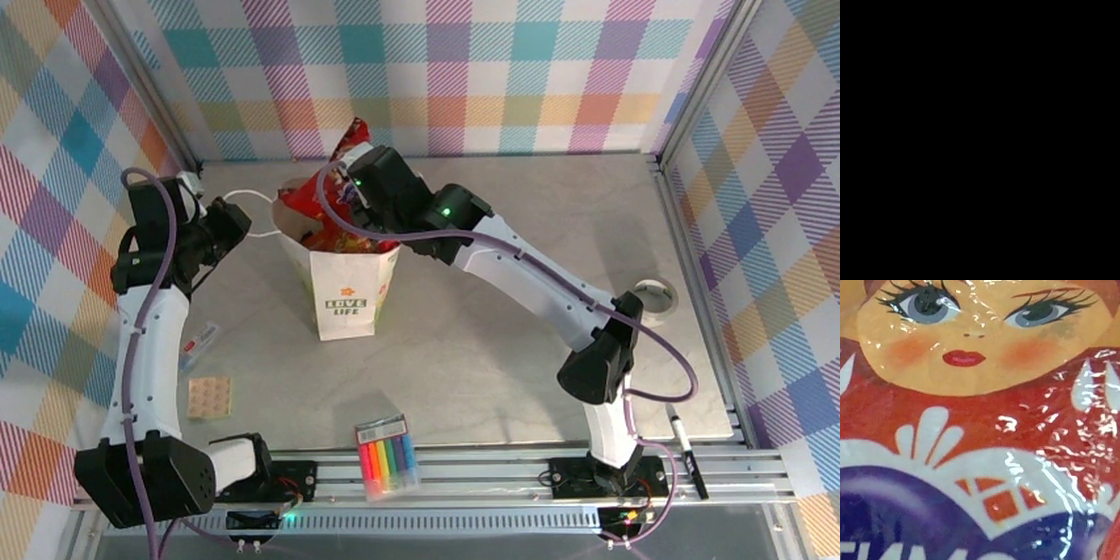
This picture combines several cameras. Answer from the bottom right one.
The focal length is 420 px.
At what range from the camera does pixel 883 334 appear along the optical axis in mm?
76

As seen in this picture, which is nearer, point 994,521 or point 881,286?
point 994,521

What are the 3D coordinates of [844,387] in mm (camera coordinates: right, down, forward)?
(-22, -5, 69)

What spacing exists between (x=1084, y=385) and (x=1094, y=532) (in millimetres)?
24

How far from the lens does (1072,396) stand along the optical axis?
0.217 feet

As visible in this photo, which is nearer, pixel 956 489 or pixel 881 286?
pixel 956 489

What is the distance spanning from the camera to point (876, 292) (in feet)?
0.27

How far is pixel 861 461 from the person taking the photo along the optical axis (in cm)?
6.0

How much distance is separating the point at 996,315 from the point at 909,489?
0.04 meters

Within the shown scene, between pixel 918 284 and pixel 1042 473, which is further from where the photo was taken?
pixel 918 284

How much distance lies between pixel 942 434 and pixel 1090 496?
0.02 meters

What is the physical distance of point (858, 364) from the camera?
7.2 centimetres

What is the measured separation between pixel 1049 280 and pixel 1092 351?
0.02 meters

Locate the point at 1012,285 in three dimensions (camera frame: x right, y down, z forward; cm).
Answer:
(0.6, -2.6, 8.3)

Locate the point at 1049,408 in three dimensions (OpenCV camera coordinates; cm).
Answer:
(1.0, -0.2, 6.4)

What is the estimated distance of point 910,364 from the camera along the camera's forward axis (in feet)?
0.23

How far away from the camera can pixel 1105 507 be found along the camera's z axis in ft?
0.19

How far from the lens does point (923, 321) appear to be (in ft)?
0.26

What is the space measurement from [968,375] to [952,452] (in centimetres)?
1.5

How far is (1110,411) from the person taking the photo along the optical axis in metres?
0.07

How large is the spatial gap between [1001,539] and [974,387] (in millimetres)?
25
